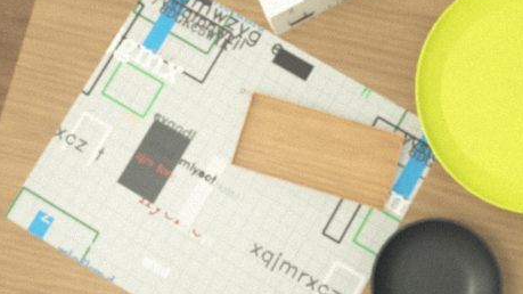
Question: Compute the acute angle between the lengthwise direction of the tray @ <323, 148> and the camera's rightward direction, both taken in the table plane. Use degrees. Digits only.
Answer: 17

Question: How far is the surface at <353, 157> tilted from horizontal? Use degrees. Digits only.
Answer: 0

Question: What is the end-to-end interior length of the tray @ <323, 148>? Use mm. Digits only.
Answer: 172

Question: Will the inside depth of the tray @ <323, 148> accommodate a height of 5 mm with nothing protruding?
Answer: Yes.

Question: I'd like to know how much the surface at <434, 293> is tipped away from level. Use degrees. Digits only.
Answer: 0

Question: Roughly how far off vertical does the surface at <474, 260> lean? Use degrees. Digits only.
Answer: 54

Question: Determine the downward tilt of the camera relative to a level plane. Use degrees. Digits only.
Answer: 84

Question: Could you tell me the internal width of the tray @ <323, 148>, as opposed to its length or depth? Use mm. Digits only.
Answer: 82

